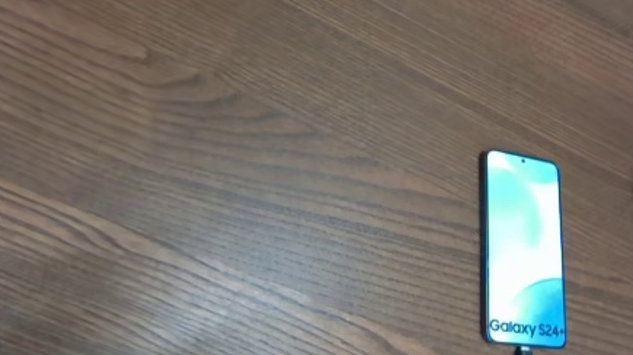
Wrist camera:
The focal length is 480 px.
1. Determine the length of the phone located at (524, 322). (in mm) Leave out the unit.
156
